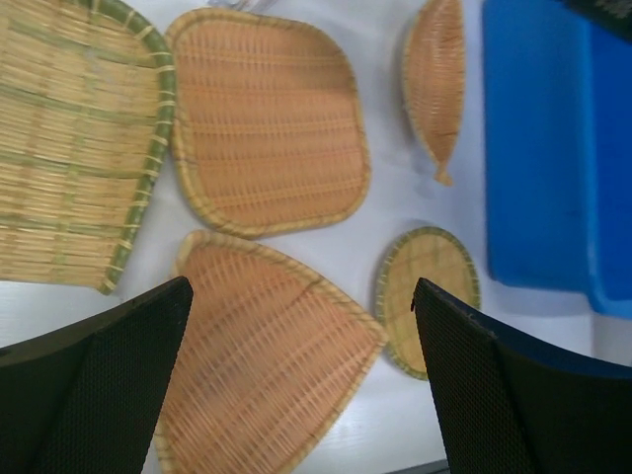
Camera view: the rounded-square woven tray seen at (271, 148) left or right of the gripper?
My answer: left.
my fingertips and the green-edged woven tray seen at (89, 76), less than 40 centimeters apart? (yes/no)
Yes
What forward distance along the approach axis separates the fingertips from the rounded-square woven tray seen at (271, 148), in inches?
Roughly 8.3 inches ahead of the tips.
